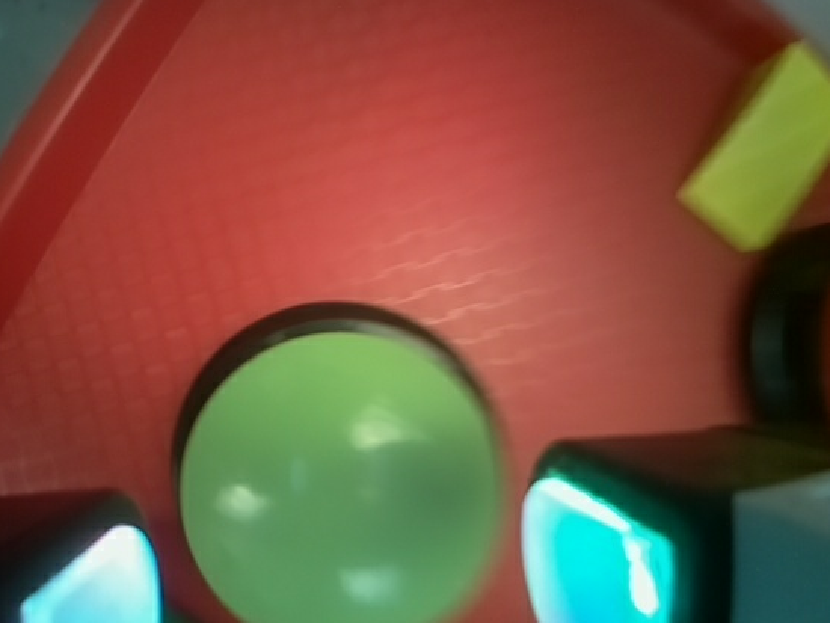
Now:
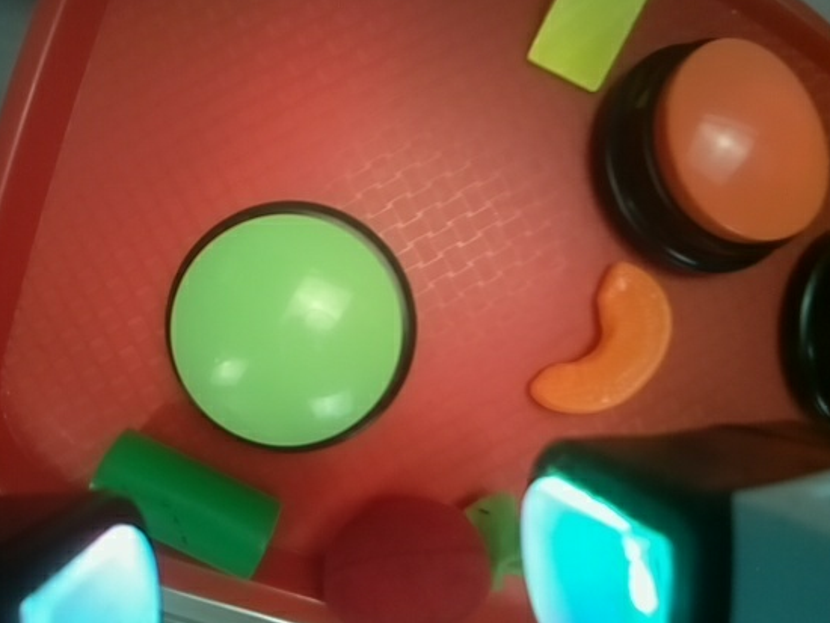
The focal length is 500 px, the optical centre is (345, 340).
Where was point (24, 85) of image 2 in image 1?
[68, 81]
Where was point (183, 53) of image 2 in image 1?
[274, 90]
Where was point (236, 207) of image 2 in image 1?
[294, 293]
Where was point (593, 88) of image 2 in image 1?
[745, 248]
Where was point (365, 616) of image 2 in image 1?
out of view
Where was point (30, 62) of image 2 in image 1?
[83, 55]
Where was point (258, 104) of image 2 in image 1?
[352, 174]
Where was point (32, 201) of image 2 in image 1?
[41, 225]
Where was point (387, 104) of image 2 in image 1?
[507, 211]
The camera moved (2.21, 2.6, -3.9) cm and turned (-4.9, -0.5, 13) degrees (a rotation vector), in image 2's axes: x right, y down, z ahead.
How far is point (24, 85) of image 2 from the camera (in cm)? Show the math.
Same point in image 1: (68, 81)
Lens distortion: too large to triangulate
Depth ≈ 15.9 cm
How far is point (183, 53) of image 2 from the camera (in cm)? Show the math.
Same point in image 1: (274, 90)
Lens distortion: too large to triangulate
Depth ≈ 17.4 cm
